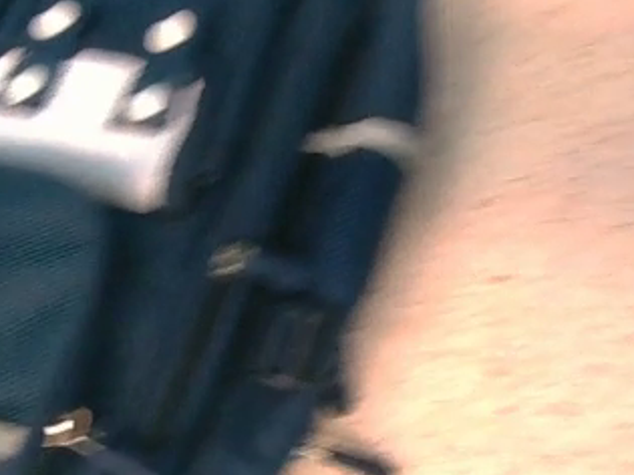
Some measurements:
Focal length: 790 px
How far away does the surface at (3, 232) sit from the point where this was shot?
Answer: 28.6 centimetres.
I'd like the distance from the camera to the surface at (224, 178).
Answer: 31.4 centimetres.
Let me know the depth of the surface at (389, 1).
Answer: 35.5 centimetres.
